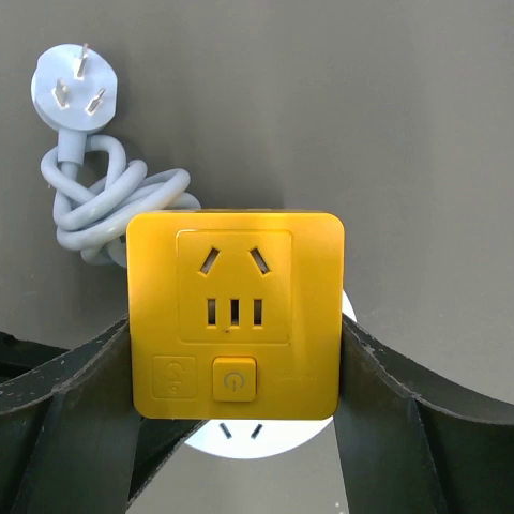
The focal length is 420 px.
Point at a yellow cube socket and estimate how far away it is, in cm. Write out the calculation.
Position in the image: (236, 289)
Endpoints: (130, 315), (341, 315)
Apparent size = 341 - 130 = 211 px
True size ≈ 5.9 cm
Distance = focal length · true size / apparent size = 420 · 5.9 / 211 = 11.7 cm
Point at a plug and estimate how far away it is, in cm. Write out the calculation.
Position in the image: (74, 80)
Endpoints: (74, 44), (74, 162)
Apparent size = 162 - 44 = 118 px
True size ≈ 5.3 cm
Distance = focal length · true size / apparent size = 420 · 5.3 / 118 = 18.9 cm
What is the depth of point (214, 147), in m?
0.204
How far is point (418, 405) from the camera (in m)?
0.071
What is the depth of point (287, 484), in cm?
21.7
